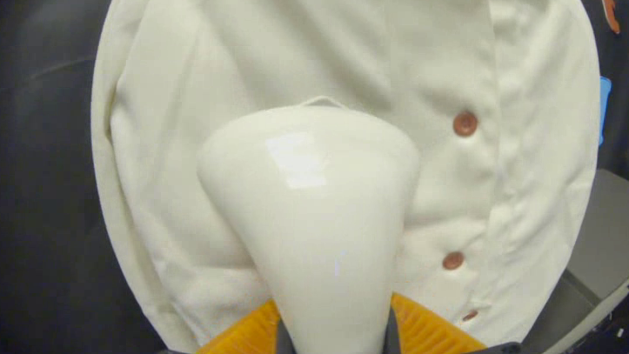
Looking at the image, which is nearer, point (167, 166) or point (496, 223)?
point (167, 166)

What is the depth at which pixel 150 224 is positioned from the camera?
0.474 feet

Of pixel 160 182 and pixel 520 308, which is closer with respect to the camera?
pixel 160 182

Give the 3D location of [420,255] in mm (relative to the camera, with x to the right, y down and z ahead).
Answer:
(66, 58, 163)

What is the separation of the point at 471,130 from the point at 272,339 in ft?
0.53

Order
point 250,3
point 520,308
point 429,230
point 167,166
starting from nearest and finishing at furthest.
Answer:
point 250,3, point 167,166, point 429,230, point 520,308

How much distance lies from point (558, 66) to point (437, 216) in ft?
0.54

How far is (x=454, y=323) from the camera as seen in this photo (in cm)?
18.5

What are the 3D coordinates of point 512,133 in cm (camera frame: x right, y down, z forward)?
(12.5, -3.2, 14.4)

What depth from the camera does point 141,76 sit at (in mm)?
120

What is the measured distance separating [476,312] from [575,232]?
0.14m

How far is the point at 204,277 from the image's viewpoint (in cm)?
15.4

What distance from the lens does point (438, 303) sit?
0.17 meters

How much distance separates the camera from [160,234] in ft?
0.48

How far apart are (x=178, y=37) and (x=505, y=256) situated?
27.4 centimetres

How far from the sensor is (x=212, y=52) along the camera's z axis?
121 millimetres

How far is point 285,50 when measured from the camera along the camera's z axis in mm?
123
